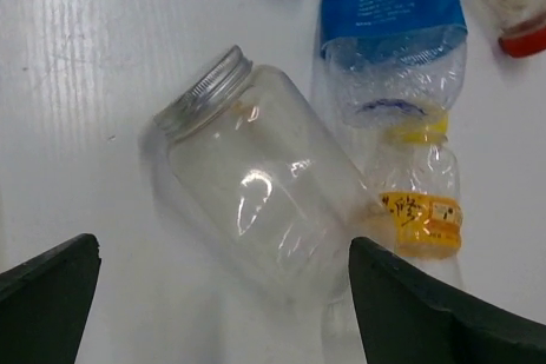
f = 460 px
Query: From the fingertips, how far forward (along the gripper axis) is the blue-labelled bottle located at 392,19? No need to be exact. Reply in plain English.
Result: Ignoring sideways offset, the blue-labelled bottle located at 392,19 is ahead of the fingertips along the tool axis by 6 inches.
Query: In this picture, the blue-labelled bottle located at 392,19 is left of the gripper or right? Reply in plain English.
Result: Relative to the end effector, the blue-labelled bottle located at 392,19 falls on the right.
